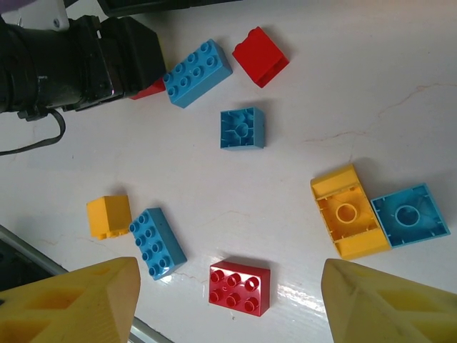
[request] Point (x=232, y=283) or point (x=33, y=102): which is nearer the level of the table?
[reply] point (x=232, y=283)
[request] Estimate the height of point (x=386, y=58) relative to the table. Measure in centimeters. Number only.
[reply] 0.0
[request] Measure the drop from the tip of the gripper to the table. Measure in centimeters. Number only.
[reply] 13.8
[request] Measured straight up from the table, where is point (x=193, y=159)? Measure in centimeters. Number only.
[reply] 0.0
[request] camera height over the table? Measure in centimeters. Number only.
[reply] 22.2
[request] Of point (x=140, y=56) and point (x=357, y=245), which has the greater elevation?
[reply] point (x=140, y=56)
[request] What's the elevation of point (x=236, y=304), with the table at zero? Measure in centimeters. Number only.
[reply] 2.1
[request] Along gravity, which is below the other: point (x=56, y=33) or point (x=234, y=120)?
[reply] point (x=234, y=120)
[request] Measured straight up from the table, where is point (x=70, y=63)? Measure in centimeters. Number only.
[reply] 10.6
